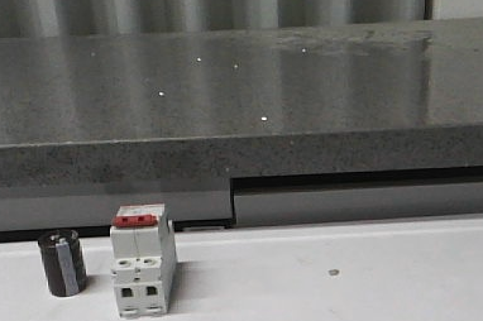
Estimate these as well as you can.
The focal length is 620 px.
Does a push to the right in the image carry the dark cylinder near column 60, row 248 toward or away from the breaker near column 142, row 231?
Toward
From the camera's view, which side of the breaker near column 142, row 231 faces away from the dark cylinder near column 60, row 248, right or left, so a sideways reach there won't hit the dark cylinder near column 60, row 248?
Right
